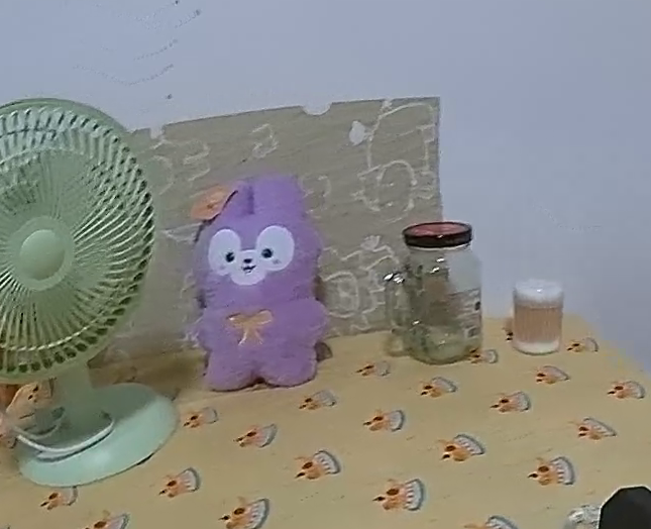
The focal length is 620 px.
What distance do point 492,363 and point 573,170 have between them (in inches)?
11.18

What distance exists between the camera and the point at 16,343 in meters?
0.433

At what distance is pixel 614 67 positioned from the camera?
704mm

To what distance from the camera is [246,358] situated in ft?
2.074

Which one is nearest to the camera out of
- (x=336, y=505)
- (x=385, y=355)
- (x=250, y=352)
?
(x=336, y=505)

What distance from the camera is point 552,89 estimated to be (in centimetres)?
70.7

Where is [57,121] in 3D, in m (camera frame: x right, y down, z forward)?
(-0.201, -0.115, 0.429)

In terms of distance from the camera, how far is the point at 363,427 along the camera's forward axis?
0.534 meters

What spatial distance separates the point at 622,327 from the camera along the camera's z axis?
79.1 cm

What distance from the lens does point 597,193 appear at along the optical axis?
2.438 ft

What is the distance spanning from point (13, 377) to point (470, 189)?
53.4 centimetres

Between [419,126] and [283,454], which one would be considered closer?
[283,454]

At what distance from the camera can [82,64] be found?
656mm

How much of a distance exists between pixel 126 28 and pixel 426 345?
49.5cm

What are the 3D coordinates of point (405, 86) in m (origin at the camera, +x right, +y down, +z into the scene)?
(0.083, -0.208, 0.697)

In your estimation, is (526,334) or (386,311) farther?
(386,311)

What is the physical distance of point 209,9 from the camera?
657 mm

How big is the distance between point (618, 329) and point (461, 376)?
1.049 feet

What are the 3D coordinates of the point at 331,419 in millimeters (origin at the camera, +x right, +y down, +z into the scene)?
(4, 140, 556)

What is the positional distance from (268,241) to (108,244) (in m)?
0.209

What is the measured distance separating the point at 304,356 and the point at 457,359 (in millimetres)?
164

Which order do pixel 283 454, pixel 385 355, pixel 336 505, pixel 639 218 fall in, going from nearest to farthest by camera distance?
pixel 336 505, pixel 283 454, pixel 385 355, pixel 639 218
